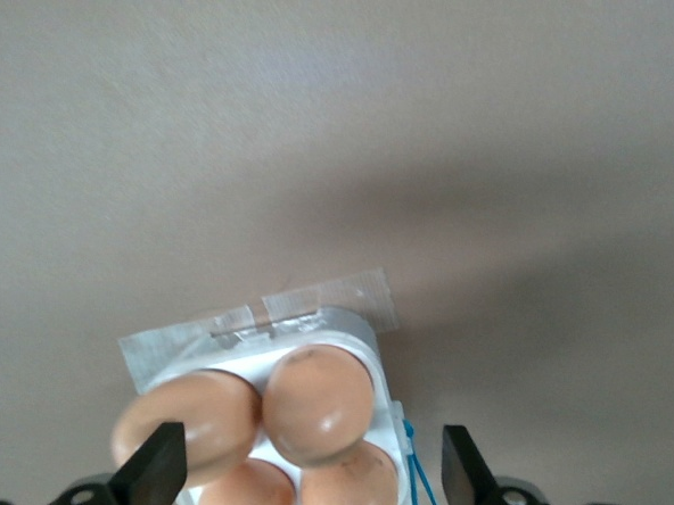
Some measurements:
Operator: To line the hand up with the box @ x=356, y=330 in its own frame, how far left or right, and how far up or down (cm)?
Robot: 1.5 centimetres to the right / 3.4 centimetres up.
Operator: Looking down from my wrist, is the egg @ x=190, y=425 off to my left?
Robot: Yes.
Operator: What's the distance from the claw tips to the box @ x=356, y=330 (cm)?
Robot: Roughly 4.5 centimetres.
